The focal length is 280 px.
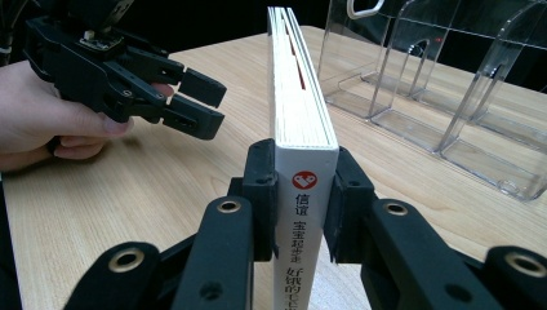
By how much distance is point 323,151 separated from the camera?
0.07m

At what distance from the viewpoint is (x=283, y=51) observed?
0.14 metres

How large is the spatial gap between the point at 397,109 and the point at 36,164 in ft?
1.28

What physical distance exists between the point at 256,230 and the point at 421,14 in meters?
0.31

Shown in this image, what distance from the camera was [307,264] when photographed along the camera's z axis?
97mm

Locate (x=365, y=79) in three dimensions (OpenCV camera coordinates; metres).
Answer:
(0.137, -0.112, 0.415)

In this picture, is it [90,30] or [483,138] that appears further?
[483,138]

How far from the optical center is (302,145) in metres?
0.07

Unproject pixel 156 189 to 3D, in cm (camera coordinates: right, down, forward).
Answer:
(-9.6, 2.9, 23.2)

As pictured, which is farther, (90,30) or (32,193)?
(32,193)

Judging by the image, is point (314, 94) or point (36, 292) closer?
point (314, 94)

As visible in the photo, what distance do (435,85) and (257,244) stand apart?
17.07 inches

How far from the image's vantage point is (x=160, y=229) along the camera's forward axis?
0.20 meters

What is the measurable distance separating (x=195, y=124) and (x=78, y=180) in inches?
4.83

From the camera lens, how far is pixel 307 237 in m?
0.09

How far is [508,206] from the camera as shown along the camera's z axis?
0.23 metres

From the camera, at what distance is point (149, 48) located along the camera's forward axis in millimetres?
243

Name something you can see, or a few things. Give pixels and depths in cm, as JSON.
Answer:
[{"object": "book", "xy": [298, 84], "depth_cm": 10.0}]
